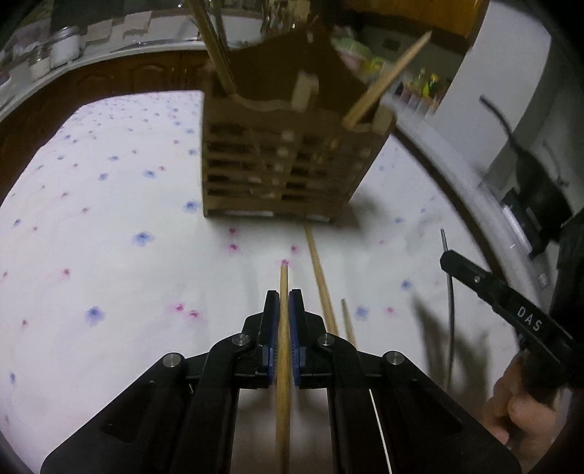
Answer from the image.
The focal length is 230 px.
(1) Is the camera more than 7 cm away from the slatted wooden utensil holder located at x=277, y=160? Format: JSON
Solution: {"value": true}
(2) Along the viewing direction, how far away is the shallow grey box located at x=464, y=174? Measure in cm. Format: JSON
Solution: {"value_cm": null}
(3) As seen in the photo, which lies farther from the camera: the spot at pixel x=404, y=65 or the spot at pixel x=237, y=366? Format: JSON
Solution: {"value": "spot at pixel x=404, y=65"}
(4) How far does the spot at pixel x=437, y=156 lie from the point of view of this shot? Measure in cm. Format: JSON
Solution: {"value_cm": 42.2}
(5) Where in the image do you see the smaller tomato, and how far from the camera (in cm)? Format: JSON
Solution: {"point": null, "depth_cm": null}
